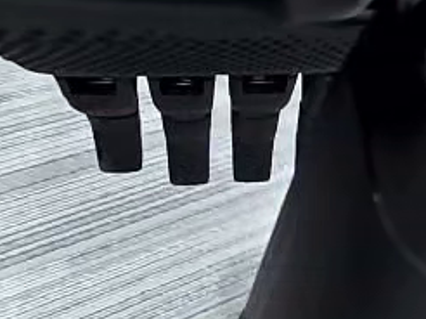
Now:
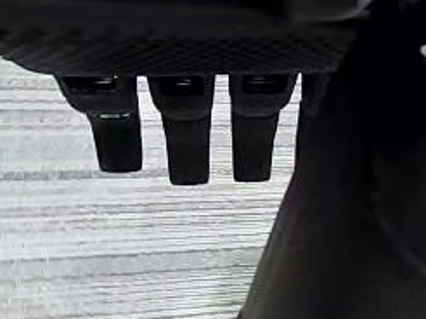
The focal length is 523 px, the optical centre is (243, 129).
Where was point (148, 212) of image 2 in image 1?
[41, 120]
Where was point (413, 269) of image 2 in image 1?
on the gripper
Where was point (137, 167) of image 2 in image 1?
on the gripper
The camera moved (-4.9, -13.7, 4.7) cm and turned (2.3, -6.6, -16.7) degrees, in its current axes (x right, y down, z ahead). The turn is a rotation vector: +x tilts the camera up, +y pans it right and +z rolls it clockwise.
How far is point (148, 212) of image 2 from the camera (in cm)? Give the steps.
Same point in image 1: (41, 120)
Lens distortion: small
Without the rotation = (41, 120) rotated by (-2.3, 6.6, 16.7) degrees = (115, 94)
Disparity in y = 94 - 212 = -118 px
Pixels from centre = 94 - 129 = -35 px
Depth = (focal length * move down - pixels from centre * move ahead) / disparity = (523 * (-13.7) - (-35) * 4.7) / (-118) = (-7165.1 - (-164.5)) / (-118) = -7000.6 / (-118) = 59.3 cm
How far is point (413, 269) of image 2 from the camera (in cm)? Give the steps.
Same point in image 1: it moves with the camera, so can't triangulate
Depth by eye ~ 6.7 cm
